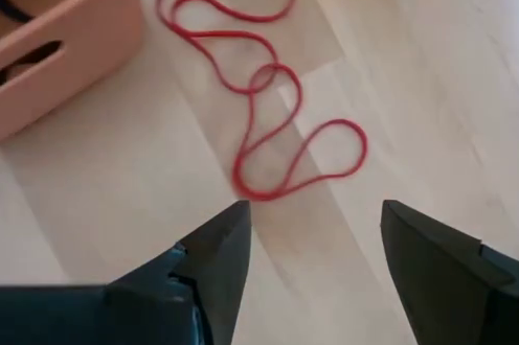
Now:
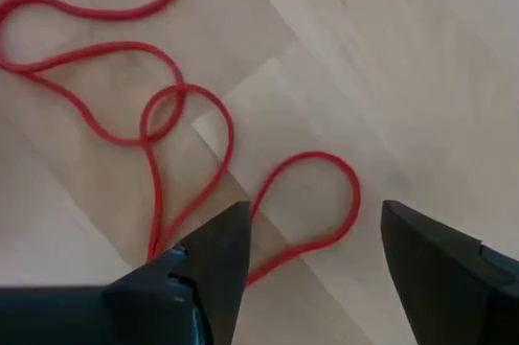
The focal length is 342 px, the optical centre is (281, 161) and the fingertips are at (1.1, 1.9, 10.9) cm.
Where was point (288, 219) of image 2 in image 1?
[322, 157]
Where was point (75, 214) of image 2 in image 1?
[195, 128]
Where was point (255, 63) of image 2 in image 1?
[320, 63]
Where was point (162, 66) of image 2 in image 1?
[267, 51]
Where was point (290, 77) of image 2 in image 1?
[338, 76]
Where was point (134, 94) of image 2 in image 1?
[248, 63]
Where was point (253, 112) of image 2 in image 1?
[314, 90]
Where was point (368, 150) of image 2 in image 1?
[374, 125]
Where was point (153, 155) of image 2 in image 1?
[252, 100]
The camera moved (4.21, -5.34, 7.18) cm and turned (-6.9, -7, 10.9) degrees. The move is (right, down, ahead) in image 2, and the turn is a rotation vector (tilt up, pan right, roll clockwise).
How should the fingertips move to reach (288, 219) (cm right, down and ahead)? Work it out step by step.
Match in image 1: (322, 157)
Lens distortion: small
Corrected for the turn = (322, 157) rotated by (6.9, 7, -10.9) degrees = (360, 103)
Disparity in y = 103 − 219 = -116 px
Pixels from centre = 103 − 161 = -58 px
Depth = (focal length × move down − pixels from centre × move ahead) ÷ disparity = (342 × (-5.34) − (-58) × 7.18) ÷ (-116) = (-1826.28 − (-416.44)) ÷ (-116) = -1409.84 ÷ (-116) = 12.2 cm
Right of the camera = (x − centre x) × depth ÷ focal length = (288 − 281) × 12.2 ÷ 342 = 0.2 cm
Down from the camera = (y − centre y) × depth ÷ focal length = (219 − 161) × 12.2 ÷ 342 = 2.1 cm
From the fingertips = (right, down, depth) − fingertips = (0.2, 2.1, 12.2) − (1.1, 1.9, 10.9) = (-0.9, 0.2, 1.3) cm
Is that point where the fingertips would close? maybe
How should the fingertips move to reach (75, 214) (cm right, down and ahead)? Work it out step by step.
Match in image 1: (195, 128)
Lens distortion: small
Corrected for the turn = (195, 128) rotated by (6.9, 7, -10.9) degrees = (229, 100)
Disparity in x = 229 − 75 = 154 px
Pixels from centre = 229 − 281 = -52 px
Depth = (focal length × move right − pixels from centre × move ahead) ÷ disparity = (342 × 4.21 − (-52) × 7.18) ÷ 154 = (1439.82 − (-373.36)) ÷ 154 = 1813.18 ÷ 154 = 11.8 cm
Right of the camera = (x − centre x) × depth ÷ focal length = (75 − 281) × 11.8 ÷ 342 = -7.1 cm
Down from the camera = (y − centre y) × depth ÷ focal length = (214 − 161) × 11.8 ÷ 342 = 1.8 cm
From the fingertips = (right, down, depth) − fingertips = (-7.1, 1.8, 11.8) − (1.1, 1.9, 10.9) = (-8.2, -0.1, 0.9) cm
Is that point where the fingertips would close? no
